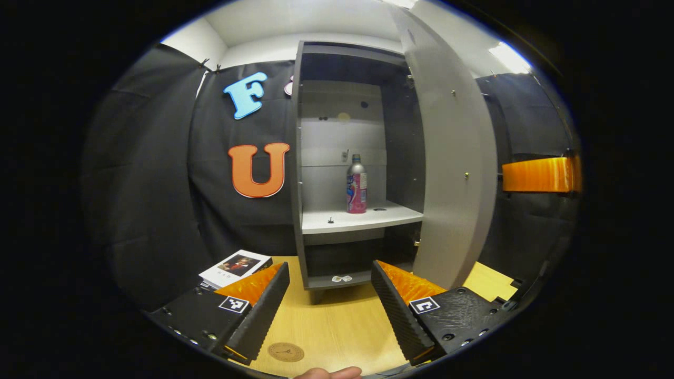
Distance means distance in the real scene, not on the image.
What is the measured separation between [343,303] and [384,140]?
2.384 ft

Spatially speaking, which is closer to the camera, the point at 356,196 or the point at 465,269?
the point at 465,269

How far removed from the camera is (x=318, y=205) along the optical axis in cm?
63.4

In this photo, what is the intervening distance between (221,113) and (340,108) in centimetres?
65.3

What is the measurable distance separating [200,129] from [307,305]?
41.62 inches

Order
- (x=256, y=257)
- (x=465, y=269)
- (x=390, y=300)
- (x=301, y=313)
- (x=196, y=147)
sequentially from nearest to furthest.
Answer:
(x=390, y=300)
(x=465, y=269)
(x=301, y=313)
(x=256, y=257)
(x=196, y=147)

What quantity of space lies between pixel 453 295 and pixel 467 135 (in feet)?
1.147

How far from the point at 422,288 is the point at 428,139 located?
1.409ft

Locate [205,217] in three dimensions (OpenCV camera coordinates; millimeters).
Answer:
(-702, 160, 708)

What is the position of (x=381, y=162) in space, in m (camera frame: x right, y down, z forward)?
(0.191, -0.137, 0.663)

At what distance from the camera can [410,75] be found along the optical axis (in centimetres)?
38.2

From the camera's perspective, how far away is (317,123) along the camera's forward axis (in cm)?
59.7

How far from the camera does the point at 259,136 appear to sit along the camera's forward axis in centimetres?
74.7

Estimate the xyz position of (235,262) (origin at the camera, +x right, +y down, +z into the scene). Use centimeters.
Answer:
(-37.1, 30.2, 49.8)

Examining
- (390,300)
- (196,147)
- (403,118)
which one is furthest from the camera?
(196,147)

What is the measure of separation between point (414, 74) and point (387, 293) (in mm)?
611

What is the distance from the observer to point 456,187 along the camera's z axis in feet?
1.008

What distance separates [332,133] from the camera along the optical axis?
0.613m

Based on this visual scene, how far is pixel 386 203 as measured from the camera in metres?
0.608

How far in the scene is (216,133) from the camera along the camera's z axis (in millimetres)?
679

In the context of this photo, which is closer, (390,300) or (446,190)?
(390,300)

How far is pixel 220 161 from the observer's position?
2.303 feet
